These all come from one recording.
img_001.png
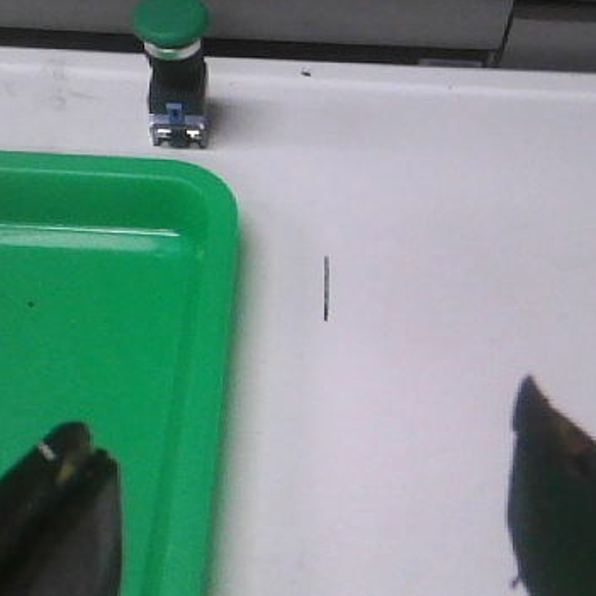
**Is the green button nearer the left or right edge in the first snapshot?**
left

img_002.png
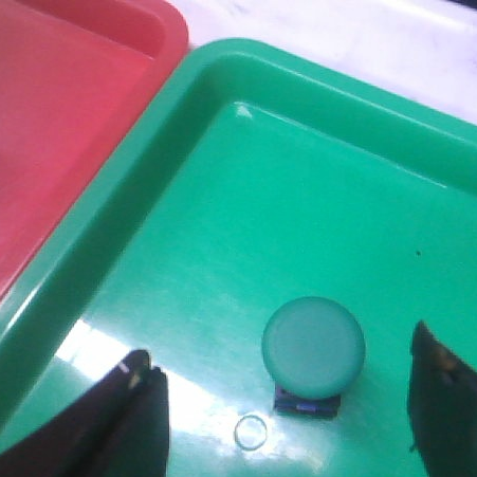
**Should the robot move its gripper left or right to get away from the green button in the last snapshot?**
left

